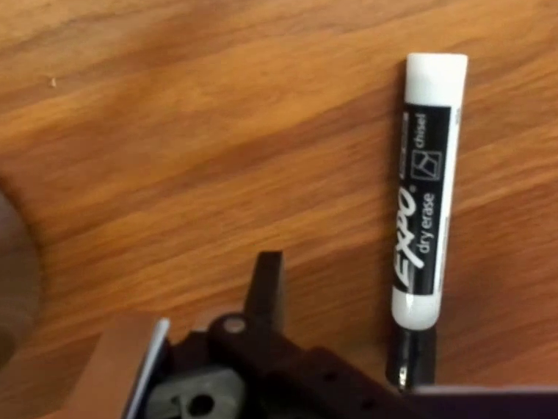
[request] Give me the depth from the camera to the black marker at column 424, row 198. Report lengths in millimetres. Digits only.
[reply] 168
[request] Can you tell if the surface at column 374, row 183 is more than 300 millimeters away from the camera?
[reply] No.
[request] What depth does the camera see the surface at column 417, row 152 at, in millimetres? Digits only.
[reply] 165
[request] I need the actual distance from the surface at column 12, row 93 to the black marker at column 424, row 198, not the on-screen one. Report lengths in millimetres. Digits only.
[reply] 132
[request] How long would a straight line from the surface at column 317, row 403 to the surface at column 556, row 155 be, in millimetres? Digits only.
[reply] 141
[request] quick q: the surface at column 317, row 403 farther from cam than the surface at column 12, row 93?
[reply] No.
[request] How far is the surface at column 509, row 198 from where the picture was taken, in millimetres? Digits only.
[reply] 185
